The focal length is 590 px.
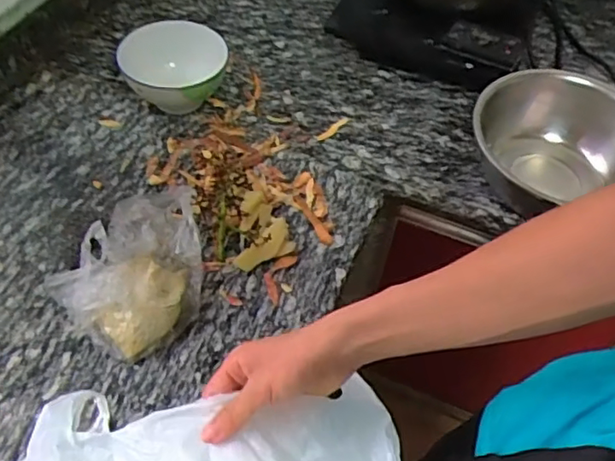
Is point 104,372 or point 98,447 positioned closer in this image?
point 98,447

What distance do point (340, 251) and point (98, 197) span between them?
12.42 inches

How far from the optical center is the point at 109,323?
0.620 m

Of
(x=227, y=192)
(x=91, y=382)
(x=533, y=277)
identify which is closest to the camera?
(x=533, y=277)

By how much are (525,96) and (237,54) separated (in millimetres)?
435

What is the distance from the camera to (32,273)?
26.94 inches

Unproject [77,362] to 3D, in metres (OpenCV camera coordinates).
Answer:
(-0.244, 0.140, 0.627)

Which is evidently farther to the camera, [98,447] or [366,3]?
[366,3]

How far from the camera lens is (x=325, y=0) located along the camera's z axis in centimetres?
102.6

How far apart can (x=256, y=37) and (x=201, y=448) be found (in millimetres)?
701

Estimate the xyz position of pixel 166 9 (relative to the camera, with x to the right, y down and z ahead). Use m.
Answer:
(-0.240, -0.376, 1.005)

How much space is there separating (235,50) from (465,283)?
0.657 m

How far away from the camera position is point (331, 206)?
0.767 meters

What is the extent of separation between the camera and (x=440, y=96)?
2.917ft

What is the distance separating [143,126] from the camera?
0.831 m

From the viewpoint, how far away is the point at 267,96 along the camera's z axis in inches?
34.81

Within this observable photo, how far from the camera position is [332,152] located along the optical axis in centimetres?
81.9

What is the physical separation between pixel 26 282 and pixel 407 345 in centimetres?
46.4

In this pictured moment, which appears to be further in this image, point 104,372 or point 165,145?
point 165,145

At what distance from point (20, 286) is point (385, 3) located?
652 millimetres

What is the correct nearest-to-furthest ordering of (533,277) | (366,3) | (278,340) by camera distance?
1. (533,277)
2. (278,340)
3. (366,3)

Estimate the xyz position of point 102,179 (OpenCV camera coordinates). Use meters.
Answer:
(-0.268, -0.066, 0.772)

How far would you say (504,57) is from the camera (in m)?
0.827
